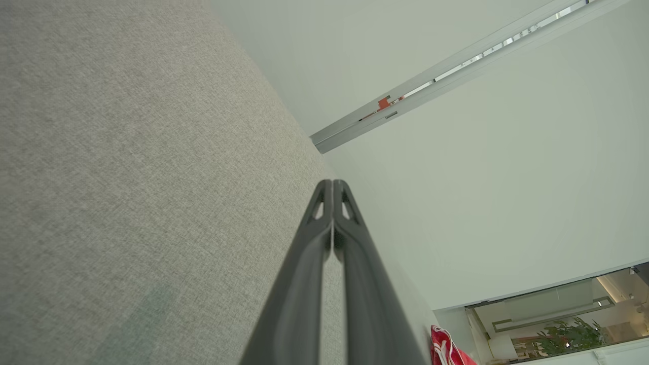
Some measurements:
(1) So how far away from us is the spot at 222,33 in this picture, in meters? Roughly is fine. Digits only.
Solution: 0.32
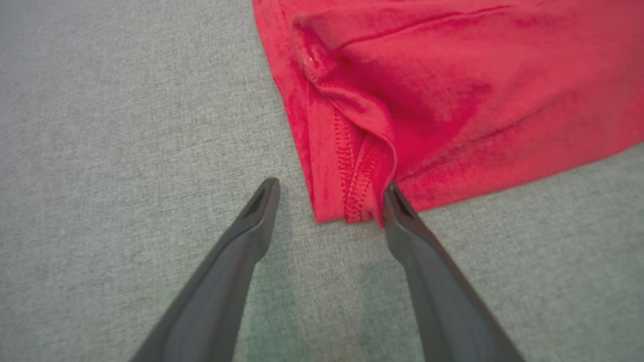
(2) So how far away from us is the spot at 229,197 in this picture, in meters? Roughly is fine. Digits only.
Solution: 0.11
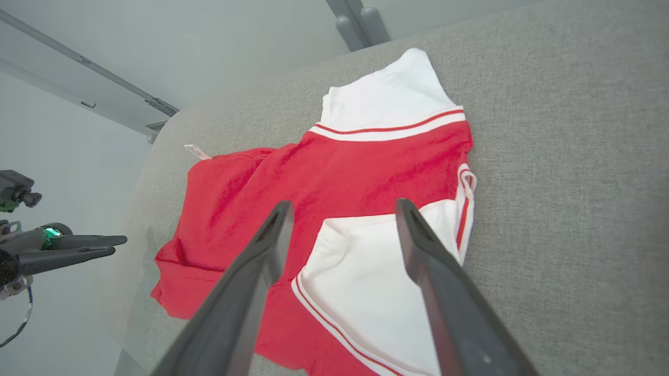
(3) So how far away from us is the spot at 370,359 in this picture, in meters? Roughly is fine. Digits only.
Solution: 0.18
